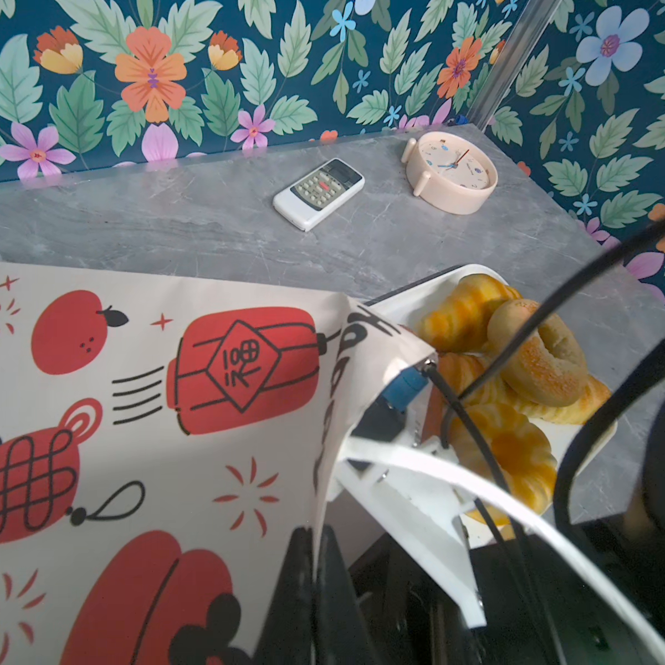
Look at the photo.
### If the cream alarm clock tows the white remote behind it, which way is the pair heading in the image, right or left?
right

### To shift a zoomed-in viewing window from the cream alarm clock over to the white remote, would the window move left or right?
left

